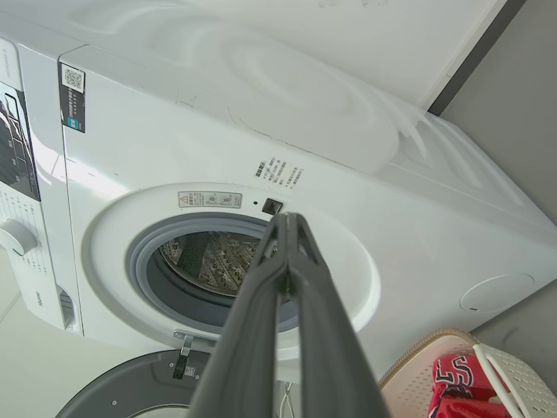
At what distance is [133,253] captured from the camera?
0.448 meters

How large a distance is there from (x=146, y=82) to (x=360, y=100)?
0.416 m

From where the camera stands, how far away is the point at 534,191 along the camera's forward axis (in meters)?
0.521

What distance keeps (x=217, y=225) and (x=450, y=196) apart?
0.313 m

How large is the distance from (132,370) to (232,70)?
575 mm

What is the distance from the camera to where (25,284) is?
52.1cm

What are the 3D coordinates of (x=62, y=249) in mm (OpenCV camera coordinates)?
(-327, 62, 431)

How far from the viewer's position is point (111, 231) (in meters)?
0.414

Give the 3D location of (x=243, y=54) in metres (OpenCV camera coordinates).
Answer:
(-0.059, -0.258, 0.471)

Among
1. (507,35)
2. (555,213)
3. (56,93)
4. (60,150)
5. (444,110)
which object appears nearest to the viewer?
(56,93)

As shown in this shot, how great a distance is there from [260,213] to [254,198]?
0.091ft

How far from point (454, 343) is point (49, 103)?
0.638 m

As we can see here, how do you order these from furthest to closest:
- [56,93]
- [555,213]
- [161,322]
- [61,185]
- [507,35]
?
1. [507,35]
2. [161,322]
3. [555,213]
4. [61,185]
5. [56,93]

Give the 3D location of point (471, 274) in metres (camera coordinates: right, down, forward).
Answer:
(0.290, 0.099, 0.417)

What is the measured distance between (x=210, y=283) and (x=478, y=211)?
0.551 m

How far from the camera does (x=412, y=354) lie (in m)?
0.498

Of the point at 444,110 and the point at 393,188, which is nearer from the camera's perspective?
the point at 393,188

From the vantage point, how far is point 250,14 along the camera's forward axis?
2.370 ft

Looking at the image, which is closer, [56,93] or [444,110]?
[56,93]

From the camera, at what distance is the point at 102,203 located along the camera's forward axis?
1.181 ft

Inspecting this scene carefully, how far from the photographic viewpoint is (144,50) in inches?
12.78

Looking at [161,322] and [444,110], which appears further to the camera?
[444,110]

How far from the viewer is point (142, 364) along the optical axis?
0.564m
